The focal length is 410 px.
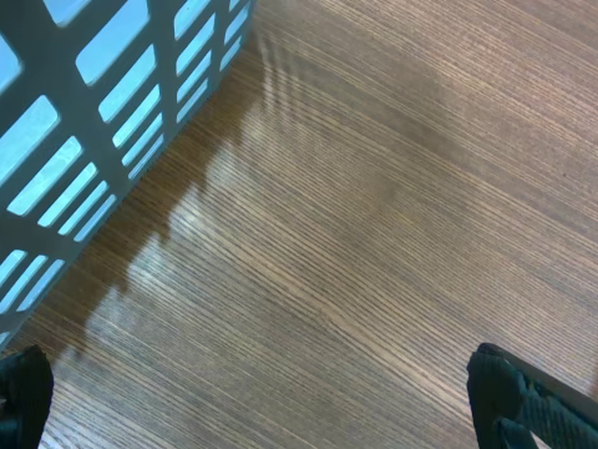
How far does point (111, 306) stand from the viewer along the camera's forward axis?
21.2cm

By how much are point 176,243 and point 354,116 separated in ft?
0.454

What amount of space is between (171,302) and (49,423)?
0.278 feet

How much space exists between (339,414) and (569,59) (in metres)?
0.294

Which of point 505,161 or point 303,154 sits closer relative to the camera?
point 303,154

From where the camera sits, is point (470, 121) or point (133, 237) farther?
point (470, 121)

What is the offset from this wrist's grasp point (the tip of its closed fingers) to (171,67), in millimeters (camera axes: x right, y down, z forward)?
(-36, -90, 47)

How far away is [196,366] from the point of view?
21.3 centimetres

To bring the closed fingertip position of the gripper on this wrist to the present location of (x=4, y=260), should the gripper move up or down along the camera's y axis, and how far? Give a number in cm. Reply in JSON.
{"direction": "up", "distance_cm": 2.3}

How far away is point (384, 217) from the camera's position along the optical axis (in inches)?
9.95

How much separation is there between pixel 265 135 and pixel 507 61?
0.183 meters

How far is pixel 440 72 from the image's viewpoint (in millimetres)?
285

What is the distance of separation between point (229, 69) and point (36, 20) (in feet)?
0.646

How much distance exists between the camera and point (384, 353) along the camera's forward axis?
233 millimetres

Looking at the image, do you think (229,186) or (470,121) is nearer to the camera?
(229,186)

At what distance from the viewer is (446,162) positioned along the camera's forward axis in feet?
0.884

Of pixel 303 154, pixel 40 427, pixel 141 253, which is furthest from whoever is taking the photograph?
pixel 303 154

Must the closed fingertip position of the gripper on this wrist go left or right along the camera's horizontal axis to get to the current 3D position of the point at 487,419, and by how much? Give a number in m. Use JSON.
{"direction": "right", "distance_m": 0.049}

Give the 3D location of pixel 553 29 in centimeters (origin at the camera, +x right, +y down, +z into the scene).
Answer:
(18.6, -14.3, 31.1)

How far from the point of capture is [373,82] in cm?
27.4

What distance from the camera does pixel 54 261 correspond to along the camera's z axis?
159 mm

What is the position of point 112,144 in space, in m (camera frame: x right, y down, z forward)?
(-0.065, -0.028, 0.136)

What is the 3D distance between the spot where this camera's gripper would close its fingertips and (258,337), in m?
0.132

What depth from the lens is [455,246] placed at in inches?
10.11

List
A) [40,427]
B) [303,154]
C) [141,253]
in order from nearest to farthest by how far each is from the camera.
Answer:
[40,427]
[141,253]
[303,154]

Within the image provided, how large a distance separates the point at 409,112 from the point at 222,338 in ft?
0.609

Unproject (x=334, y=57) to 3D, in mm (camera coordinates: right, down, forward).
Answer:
(23, -111, 273)
